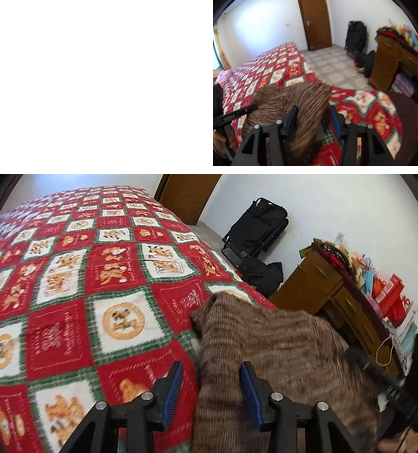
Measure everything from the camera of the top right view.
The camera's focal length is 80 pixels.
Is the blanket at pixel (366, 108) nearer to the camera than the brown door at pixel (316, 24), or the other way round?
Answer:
the blanket
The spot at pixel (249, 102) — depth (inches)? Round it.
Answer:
10 in
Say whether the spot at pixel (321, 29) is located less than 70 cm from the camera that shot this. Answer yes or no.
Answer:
no
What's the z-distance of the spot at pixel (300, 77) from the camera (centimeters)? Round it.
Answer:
31 cm
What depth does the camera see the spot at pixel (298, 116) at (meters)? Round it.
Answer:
0.11 m
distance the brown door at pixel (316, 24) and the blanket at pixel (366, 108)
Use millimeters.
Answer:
2319 mm
